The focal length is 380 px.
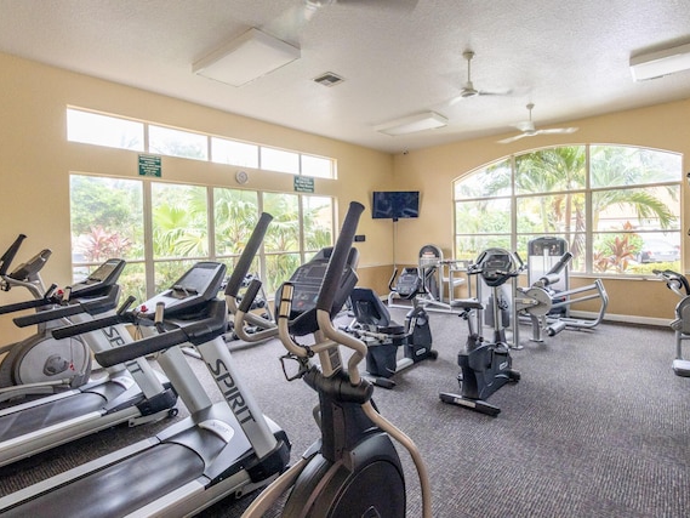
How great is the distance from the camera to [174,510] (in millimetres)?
1807

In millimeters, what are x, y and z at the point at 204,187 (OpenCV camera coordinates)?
(-1900, -972, 5296)

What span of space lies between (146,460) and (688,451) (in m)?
3.23

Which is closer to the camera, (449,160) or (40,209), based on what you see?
(40,209)

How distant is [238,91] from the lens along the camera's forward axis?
465cm

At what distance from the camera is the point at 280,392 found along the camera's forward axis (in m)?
3.47

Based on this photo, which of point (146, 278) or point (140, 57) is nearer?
point (140, 57)

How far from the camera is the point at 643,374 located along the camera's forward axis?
11.7 ft

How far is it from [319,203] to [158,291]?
3.07m

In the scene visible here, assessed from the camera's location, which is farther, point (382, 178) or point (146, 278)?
point (382, 178)

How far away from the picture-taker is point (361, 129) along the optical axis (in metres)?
6.38

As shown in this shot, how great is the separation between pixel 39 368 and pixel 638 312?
24.0 feet

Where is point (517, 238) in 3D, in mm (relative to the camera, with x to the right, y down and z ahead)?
(3081, -369, 6722)

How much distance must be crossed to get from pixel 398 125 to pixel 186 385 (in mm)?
4676

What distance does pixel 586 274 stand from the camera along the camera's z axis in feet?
19.7

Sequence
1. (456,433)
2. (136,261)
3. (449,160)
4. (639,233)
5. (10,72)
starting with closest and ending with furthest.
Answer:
(456,433)
(10,72)
(136,261)
(639,233)
(449,160)

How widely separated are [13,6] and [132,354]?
3.17m

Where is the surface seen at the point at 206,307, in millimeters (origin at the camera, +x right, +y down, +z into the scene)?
(-732, 258, 2075)

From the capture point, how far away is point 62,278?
4.14 meters

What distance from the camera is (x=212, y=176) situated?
5.31 meters

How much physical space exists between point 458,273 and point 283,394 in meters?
5.10

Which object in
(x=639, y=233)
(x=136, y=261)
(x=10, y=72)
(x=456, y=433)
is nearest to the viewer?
(x=456, y=433)

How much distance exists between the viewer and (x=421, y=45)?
3.53m
